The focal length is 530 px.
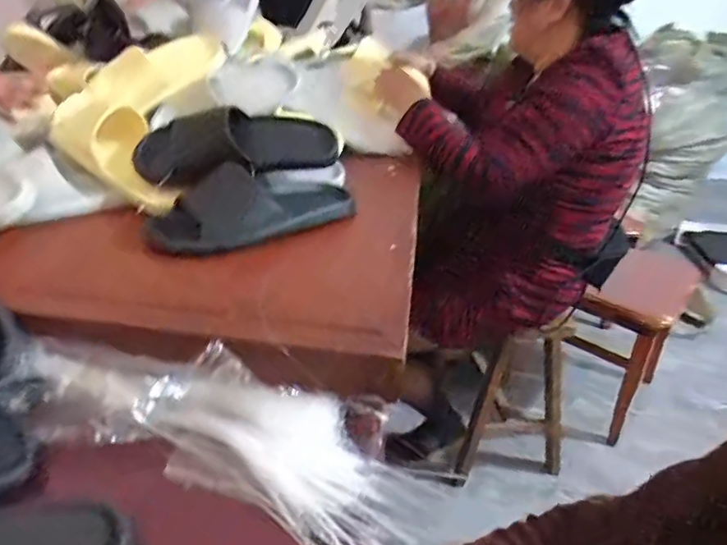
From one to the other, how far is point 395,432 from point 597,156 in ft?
3.041

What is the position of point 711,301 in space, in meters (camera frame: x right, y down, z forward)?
(1.520, 0.127, 2.304)

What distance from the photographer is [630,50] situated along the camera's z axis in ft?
3.423

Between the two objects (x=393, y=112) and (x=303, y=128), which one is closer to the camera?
(x=303, y=128)

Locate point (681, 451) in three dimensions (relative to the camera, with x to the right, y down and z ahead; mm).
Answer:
(974, 547, 1617)

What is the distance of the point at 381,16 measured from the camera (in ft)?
7.734

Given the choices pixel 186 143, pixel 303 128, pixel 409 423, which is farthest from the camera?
pixel 409 423

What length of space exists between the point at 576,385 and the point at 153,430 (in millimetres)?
1575

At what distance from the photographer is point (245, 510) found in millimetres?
445

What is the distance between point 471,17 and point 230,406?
2.066m

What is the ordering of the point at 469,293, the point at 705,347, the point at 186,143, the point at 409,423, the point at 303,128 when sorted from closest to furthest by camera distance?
1. the point at 186,143
2. the point at 303,128
3. the point at 469,293
4. the point at 409,423
5. the point at 705,347

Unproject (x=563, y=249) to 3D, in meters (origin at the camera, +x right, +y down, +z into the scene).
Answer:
(0.466, -0.054, 1.226)

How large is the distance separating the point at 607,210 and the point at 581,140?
0.244 meters

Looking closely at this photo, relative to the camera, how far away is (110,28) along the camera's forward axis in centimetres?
106.3

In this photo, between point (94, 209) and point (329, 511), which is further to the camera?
point (94, 209)

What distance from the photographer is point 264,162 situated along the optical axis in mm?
749

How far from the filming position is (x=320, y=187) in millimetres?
809

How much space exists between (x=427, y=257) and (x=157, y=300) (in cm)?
85.7

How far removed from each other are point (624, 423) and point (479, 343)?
0.661 metres

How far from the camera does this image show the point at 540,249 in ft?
4.041

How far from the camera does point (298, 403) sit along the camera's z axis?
51.9 cm

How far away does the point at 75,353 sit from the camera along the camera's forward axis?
55.7 centimetres

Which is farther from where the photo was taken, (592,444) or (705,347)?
(705,347)
